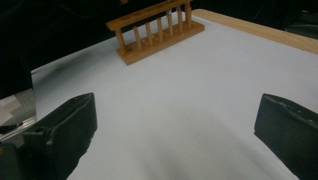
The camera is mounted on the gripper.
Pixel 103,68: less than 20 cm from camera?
No.
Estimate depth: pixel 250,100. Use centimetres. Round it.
Maybe 26 cm.
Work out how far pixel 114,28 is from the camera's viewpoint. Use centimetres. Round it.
Roughly 36 cm from the viewpoint.
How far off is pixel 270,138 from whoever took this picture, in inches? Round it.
3 in.
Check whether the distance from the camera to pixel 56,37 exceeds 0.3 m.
Yes.
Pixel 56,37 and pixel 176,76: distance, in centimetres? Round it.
Estimated: 38 cm.
